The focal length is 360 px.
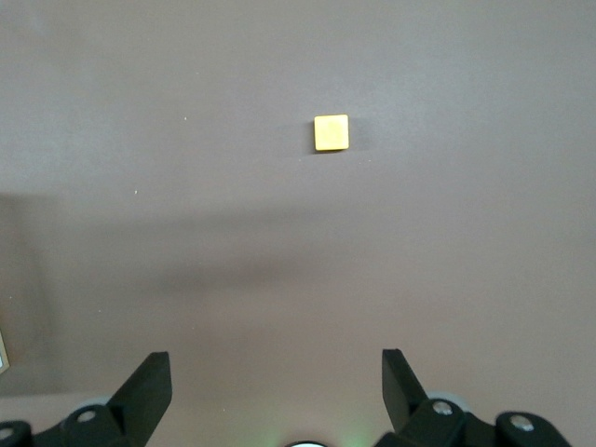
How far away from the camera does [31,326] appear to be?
2.227 feet

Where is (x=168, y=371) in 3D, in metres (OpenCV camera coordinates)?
(-0.058, 0.064, 0.156)

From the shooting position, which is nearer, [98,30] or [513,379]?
[98,30]

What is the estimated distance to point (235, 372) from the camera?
2.222 feet

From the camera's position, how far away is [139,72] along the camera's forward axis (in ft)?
1.910

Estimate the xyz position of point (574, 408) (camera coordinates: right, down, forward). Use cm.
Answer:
(50.3, 33.7, 65.8)

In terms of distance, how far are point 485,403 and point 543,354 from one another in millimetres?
138

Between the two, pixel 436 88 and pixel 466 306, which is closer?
pixel 436 88

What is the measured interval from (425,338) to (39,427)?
78.0 cm

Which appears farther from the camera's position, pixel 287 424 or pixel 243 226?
pixel 287 424

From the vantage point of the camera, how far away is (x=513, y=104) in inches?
22.23

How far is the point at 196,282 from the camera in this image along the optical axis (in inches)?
25.47

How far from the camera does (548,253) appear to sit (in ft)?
1.990

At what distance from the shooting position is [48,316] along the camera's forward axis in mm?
674

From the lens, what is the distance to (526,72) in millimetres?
555

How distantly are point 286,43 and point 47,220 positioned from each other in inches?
20.31

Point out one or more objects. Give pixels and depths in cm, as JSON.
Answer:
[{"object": "block", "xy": [332, 133], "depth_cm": 56.3}]

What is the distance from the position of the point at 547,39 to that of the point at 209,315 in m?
0.712
